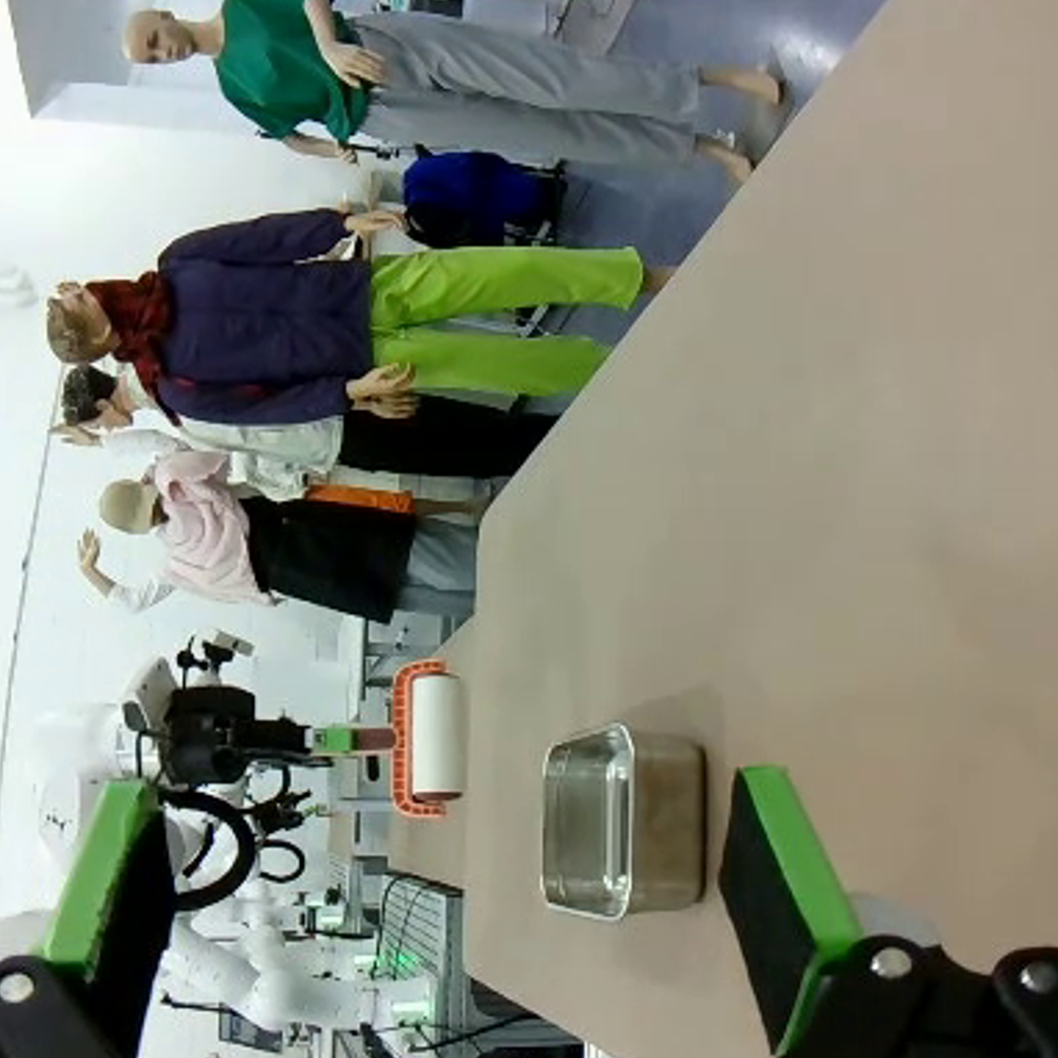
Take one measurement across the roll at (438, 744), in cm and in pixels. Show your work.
True size ≈ 10.4 cm
Edge pixels: (438, 674), (438, 799)
Apparent size = 799 - 674 = 125 px
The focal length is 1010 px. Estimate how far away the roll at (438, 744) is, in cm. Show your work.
Distance = focal length · true size / apparent size = 1010 · 10.4 / 125 = 84.0 cm
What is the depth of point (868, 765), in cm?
45.1
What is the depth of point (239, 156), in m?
4.145
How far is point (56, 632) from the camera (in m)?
4.591
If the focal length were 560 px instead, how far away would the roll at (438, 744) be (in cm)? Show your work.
Distance = focal length · true size / apparent size = 560 · 10.4 / 125 = 46.6 cm
